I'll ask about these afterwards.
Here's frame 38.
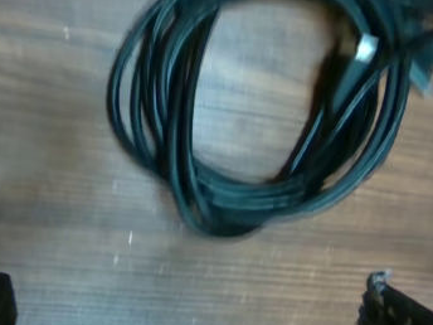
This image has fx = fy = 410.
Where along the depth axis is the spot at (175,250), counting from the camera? 18.0 centimeters
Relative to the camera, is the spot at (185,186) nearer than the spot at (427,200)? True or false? true
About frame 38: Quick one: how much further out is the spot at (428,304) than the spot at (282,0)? 3.4 centimeters
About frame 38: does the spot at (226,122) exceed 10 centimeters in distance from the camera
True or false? true
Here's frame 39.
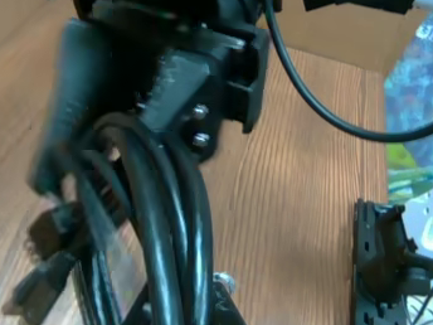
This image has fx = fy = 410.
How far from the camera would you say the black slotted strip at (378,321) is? 54.9 centimeters
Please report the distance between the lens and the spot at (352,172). 75.7 centimeters
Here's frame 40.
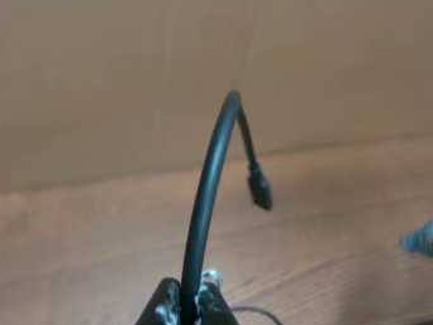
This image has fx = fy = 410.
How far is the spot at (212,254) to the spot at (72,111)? 32.9 centimeters
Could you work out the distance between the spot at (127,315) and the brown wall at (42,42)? 40.5 centimeters
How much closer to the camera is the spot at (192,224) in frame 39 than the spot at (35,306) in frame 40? 49.1 centimeters
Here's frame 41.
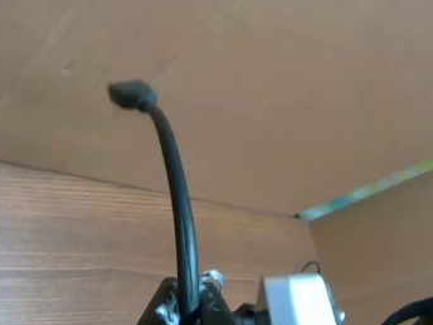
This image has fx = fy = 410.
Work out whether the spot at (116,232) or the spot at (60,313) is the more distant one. the spot at (116,232)
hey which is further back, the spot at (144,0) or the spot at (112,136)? the spot at (112,136)
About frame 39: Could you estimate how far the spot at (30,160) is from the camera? 65.1 centimeters
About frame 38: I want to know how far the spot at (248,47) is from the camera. 18.3 centimeters
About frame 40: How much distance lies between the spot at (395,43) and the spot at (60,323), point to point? 74.0 centimeters
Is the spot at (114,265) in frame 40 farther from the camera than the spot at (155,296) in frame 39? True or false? true
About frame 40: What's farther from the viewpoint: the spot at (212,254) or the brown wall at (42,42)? the spot at (212,254)
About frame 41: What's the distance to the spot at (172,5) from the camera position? 42.2 centimeters
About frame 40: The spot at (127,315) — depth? 60.2 centimeters
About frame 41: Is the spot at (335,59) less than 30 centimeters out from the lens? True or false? false
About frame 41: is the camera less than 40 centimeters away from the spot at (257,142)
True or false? false
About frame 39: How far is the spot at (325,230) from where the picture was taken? 66.7 centimeters
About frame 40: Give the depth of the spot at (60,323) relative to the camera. 57.3 centimeters
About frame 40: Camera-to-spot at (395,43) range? 77.1 centimeters
